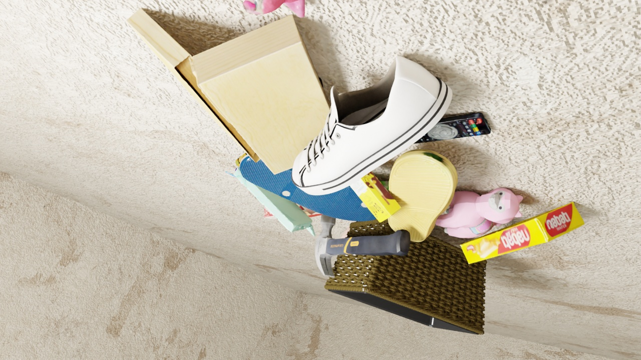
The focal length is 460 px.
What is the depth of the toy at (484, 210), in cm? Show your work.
Edge pixels: (435, 222), (521, 215)
Real size across the view ≈ 15.1 cm
Apparent size = √((521 - 435)² + (222 - 215)²) = 86 px
Depth = focal length × real size / apparent size = 460 × 15.1 / 86 = 80.8 cm
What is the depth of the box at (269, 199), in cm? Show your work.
Edge pixels: (238, 168), (301, 230)
Real size across the view ≈ 18.6 cm
Apparent size = √((301 - 238)² + (230 - 168)²) = 88 px
Depth = focal length × real size / apparent size = 460 × 18.6 / 88 = 97.2 cm
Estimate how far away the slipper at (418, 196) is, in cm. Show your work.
Edge pixels: (421, 150), (421, 241)
Real size across the view ≈ 15.1 cm
Apparent size = 241 - 150 = 91 px
Depth = focal length × real size / apparent size = 460 × 15.1 / 91 = 76.3 cm
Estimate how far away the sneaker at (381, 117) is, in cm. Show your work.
Edge pixels: (291, 179), (443, 82)
Real size across the view ≈ 22.3 cm
Apparent size = √((443 - 291)² + (179 - 82)²) = 180 px
Depth = focal length × real size / apparent size = 460 × 22.3 / 180 = 57.0 cm
